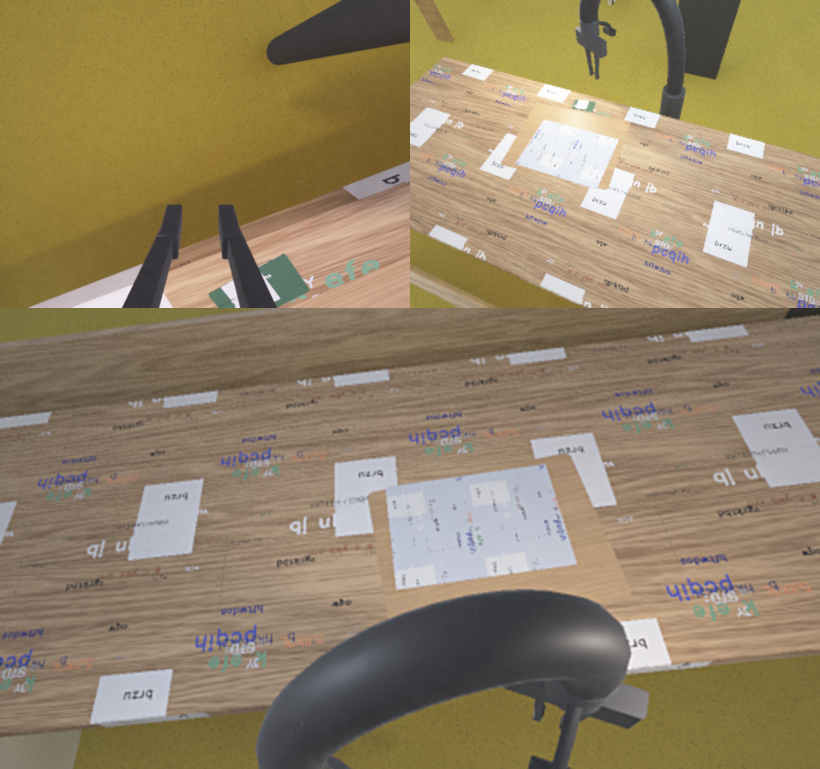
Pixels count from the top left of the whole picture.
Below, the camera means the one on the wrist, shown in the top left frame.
Would lining up on the card near <276, 281> mean heading right?
yep
Where does the card near <276, 281> lie vertically with respect to the gripper's line of approach, according to the wrist camera?
Estimate: 9.7 cm down.
Can you tell how far the card near <276, 281> is from the camera?
Maybe 23.1 cm.
